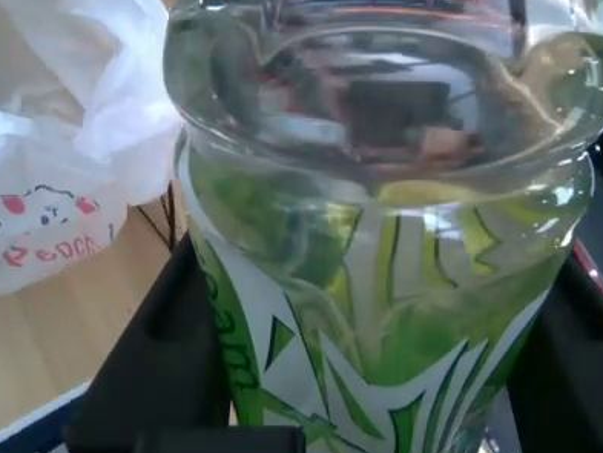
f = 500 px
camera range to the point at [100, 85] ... 37 cm
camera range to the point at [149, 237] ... 47 cm
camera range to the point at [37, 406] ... 25 cm
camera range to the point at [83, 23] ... 38 cm
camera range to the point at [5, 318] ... 26 cm
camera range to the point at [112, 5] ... 37 cm
